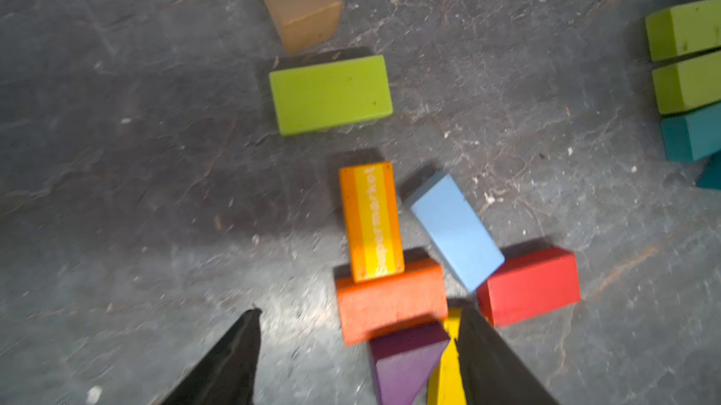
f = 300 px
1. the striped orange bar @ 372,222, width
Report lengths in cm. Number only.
2.8
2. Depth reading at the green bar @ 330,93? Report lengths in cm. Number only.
15.2
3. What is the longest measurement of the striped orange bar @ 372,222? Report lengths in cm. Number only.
5.8
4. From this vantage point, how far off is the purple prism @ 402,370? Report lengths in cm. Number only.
15.0
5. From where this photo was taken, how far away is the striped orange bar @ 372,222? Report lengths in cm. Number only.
15.8
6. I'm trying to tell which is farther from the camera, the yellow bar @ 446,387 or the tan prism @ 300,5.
yellow bar
